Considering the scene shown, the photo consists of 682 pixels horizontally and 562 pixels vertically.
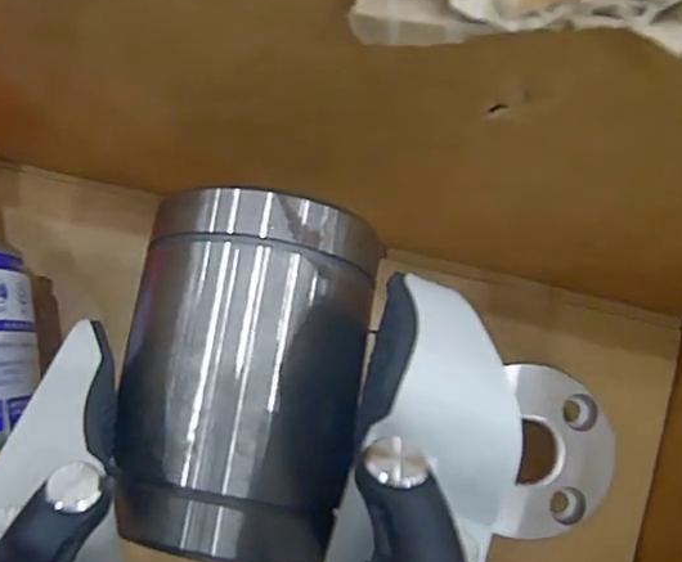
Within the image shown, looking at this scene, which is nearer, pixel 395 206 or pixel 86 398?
pixel 86 398

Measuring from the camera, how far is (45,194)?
212mm

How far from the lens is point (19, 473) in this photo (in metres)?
0.082

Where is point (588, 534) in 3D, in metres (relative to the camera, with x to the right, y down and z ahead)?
(0.086, 0.091, 0.231)

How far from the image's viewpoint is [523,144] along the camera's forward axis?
13.0cm

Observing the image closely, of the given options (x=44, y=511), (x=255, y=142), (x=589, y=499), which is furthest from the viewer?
(x=589, y=499)

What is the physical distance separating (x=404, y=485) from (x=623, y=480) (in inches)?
7.23

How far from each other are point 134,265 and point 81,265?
0.064 feet

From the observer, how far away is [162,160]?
179mm

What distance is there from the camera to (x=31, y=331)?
175 mm

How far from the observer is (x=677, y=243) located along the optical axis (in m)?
0.169

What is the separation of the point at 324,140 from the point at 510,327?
120 millimetres

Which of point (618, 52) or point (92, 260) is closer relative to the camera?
point (618, 52)

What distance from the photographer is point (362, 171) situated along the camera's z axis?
0.158 meters

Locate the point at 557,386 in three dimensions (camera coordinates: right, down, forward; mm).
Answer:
(67, 35, 214)

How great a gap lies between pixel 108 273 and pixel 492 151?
141 millimetres

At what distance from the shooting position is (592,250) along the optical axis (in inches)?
7.29

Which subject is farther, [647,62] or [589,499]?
[589,499]

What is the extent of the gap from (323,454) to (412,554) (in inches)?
1.18

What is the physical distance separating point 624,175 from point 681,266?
0.212 ft

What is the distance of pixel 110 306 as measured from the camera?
0.694 ft

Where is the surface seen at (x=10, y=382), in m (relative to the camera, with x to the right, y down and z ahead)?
(-0.096, 0.029, 0.159)

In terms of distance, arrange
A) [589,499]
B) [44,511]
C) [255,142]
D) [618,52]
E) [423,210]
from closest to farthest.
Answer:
1. [44,511]
2. [618,52]
3. [255,142]
4. [423,210]
5. [589,499]
